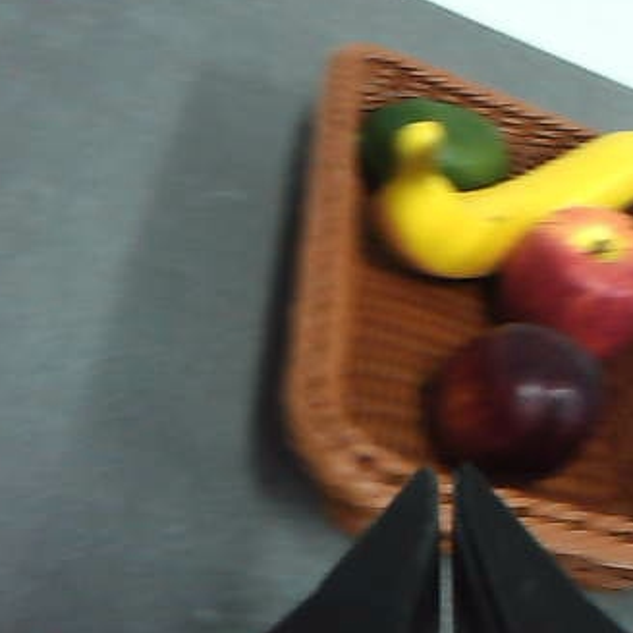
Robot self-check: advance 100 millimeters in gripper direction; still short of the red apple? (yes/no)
Yes.
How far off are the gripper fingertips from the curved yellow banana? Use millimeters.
301 millimeters.
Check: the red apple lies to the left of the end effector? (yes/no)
No.
